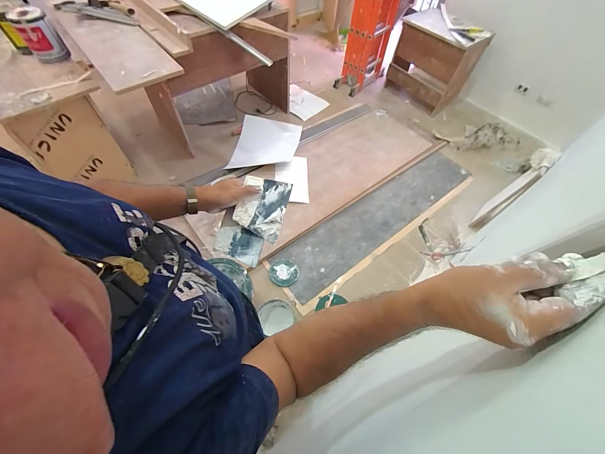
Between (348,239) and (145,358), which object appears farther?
(348,239)

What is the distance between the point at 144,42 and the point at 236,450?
1.711 meters

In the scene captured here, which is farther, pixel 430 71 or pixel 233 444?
pixel 430 71

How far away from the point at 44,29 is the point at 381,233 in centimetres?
208.8

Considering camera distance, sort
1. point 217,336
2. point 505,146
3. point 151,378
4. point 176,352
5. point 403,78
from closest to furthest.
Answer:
1. point 151,378
2. point 176,352
3. point 217,336
4. point 505,146
5. point 403,78

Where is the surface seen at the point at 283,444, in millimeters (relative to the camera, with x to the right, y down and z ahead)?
(-77, 879, 1066)

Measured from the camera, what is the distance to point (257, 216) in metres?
0.545

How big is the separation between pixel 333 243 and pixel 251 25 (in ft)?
4.360

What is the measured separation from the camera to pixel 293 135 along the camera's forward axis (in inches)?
80.50

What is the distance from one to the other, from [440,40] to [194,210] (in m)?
2.407

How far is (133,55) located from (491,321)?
1629mm

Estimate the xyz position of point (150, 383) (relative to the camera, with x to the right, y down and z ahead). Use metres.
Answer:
(-0.102, 0.105, 0.177)

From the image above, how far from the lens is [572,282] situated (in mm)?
210

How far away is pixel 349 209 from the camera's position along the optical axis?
1804 millimetres

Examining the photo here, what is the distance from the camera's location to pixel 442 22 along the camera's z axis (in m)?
2.098

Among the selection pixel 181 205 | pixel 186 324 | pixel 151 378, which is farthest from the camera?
pixel 181 205

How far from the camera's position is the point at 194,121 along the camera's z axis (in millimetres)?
2168

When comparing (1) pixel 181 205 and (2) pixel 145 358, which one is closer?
(2) pixel 145 358

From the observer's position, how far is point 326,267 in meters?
1.555

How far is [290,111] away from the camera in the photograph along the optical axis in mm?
2291

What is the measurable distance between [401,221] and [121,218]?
1713mm

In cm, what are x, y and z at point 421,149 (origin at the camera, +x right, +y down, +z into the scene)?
(93.7, -61.1, 207.4)

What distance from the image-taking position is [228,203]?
1.685ft
